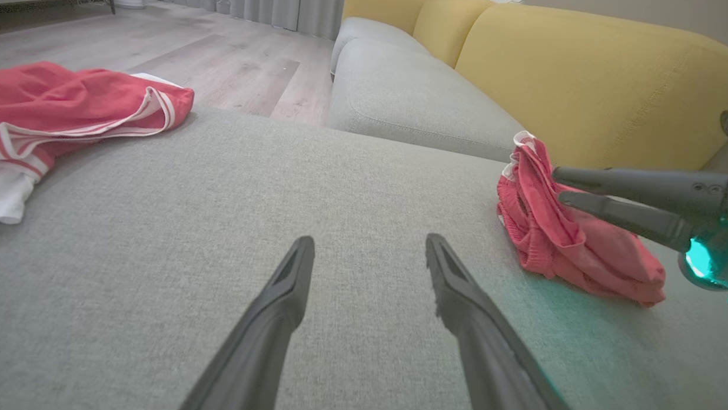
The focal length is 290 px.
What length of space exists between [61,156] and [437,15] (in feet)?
7.439

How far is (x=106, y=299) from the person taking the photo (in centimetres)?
16.7

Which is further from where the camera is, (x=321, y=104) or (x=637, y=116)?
(x=321, y=104)

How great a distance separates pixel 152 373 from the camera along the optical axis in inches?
5.72

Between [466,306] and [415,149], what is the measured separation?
38.6cm

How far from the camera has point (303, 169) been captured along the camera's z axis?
316mm

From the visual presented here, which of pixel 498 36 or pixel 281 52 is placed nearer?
pixel 498 36

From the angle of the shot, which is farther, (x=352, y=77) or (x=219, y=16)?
(x=219, y=16)

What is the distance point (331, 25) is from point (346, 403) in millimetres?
3909

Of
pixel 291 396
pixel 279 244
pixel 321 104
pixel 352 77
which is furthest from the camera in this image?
pixel 321 104

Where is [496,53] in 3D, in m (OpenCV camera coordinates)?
(0.546, -0.626, 1.193)

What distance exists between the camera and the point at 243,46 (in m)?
2.272

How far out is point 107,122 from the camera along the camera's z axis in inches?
11.31

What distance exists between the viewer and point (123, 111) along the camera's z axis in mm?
298

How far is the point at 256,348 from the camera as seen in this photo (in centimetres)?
6.3

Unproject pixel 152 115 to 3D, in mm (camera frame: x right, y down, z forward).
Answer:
(-233, -99, 319)

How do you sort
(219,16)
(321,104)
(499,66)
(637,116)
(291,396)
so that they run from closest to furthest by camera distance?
1. (291,396)
2. (637,116)
3. (499,66)
4. (321,104)
5. (219,16)

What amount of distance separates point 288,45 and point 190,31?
0.773 meters

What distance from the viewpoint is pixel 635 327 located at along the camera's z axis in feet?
0.785

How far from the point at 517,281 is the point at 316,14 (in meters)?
3.845

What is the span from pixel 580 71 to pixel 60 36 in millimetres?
2527

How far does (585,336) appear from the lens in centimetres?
22.0

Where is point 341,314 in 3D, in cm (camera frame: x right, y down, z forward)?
(-1.5, 7.4, 19.1)
